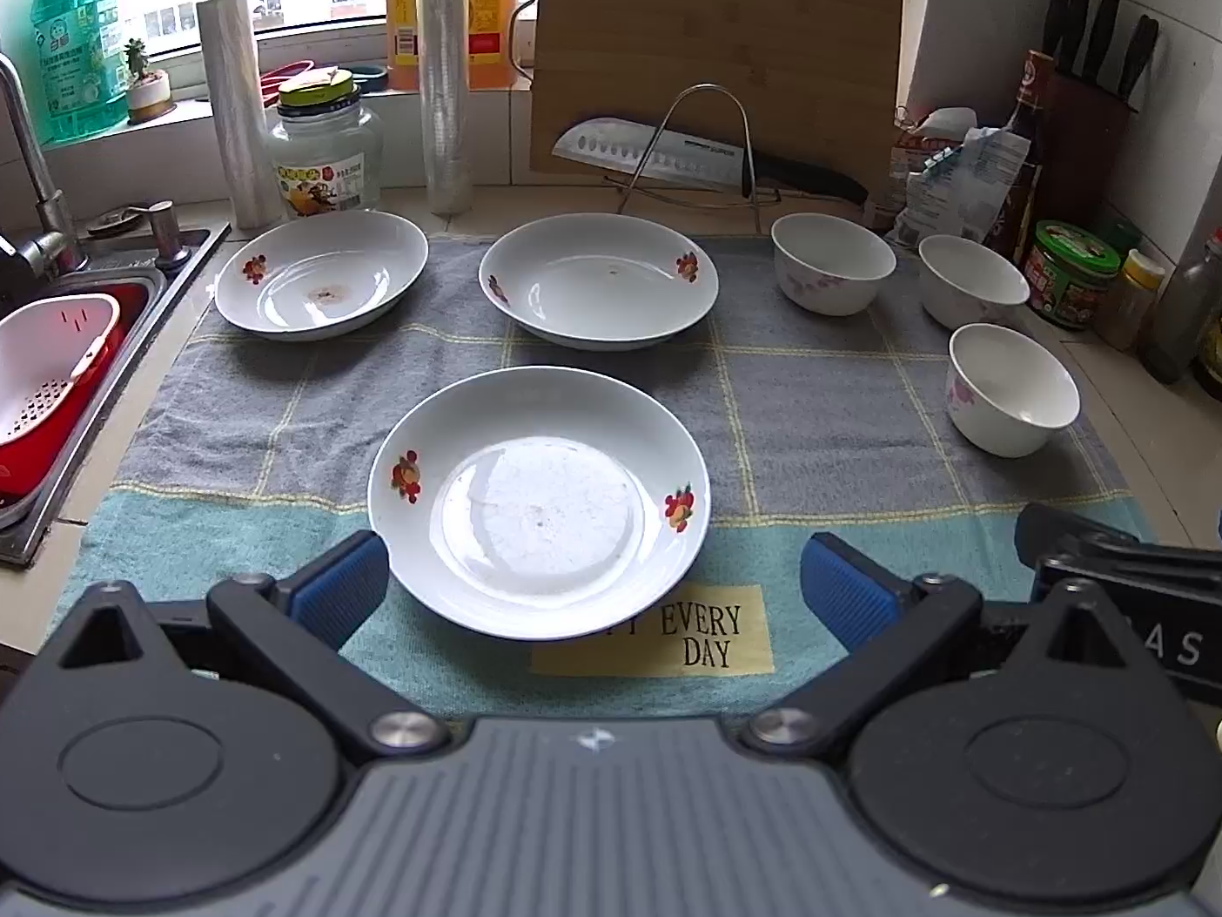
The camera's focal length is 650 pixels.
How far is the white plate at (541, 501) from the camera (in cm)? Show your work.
Real size ~ 17.9 cm
Opposite edges: (368, 510), (709, 495)
Size in the image = sqrt((709 - 368)**2 + (510 - 495)**2) = 341 px
Distance from the camera = focal length * real size / size in the image = 650 * 17.9 / 341 = 34.1 cm
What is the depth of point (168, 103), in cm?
61.3
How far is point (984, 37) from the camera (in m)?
0.559
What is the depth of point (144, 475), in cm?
34.6
